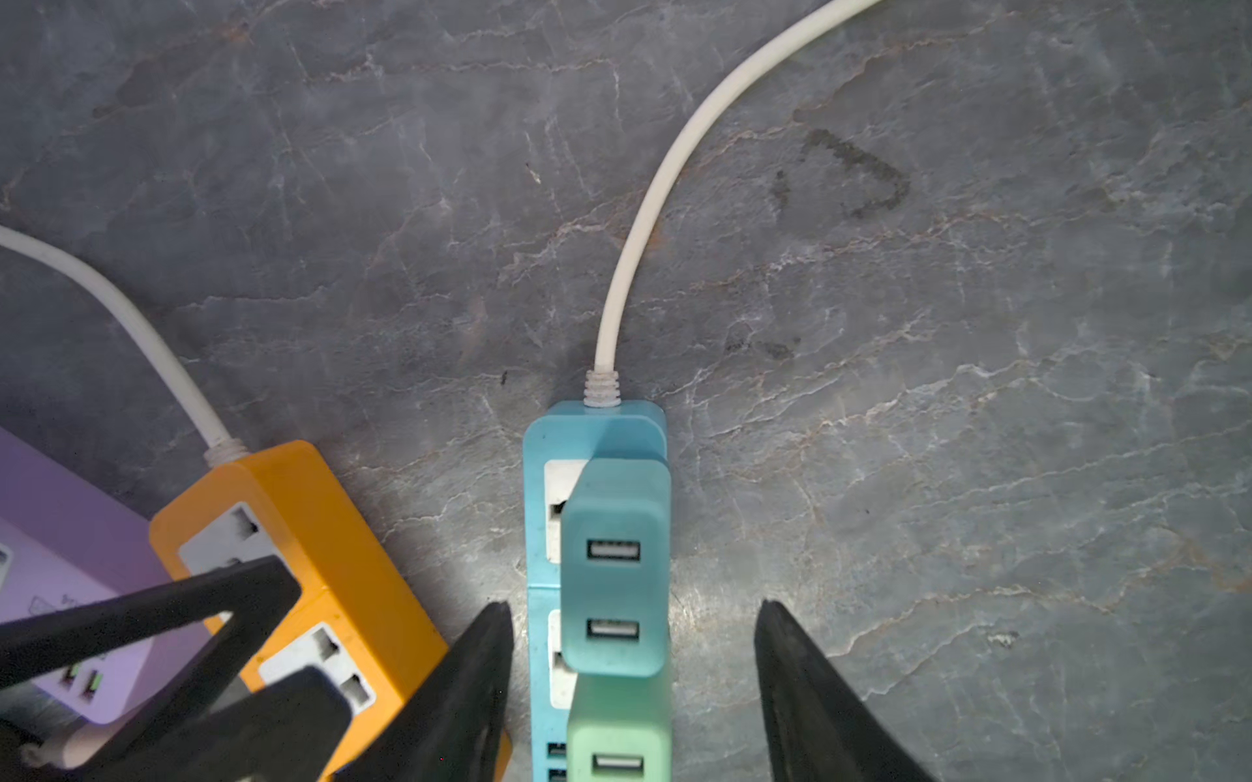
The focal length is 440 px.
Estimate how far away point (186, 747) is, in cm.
7.3
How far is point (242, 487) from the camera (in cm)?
15.7
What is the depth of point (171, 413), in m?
0.190
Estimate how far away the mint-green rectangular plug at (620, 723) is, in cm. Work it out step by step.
True span ≈ 2.5 cm
Opposite edges: (568, 723), (671, 723)
Span in the image = 671 − 568 = 103 px
Depth = focal length × true span ÷ span in the image = 440 × 2.5 ÷ 103 = 10.7 cm
